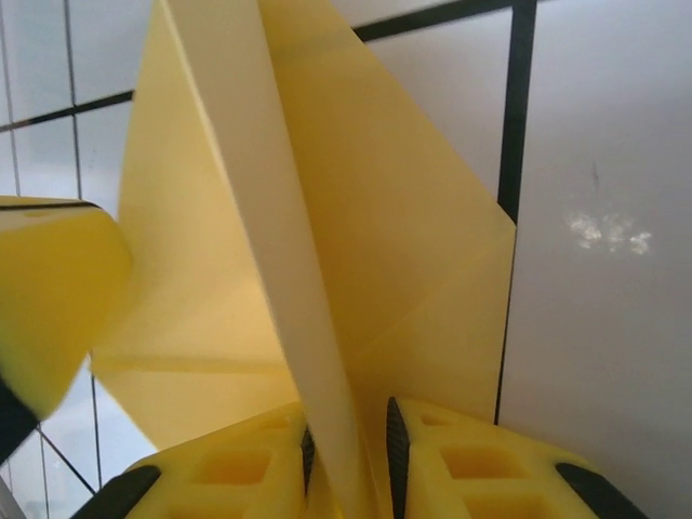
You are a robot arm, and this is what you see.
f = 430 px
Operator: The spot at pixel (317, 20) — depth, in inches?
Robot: 3.8 inches
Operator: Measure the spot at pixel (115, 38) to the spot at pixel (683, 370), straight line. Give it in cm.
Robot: 19.8 centimetres
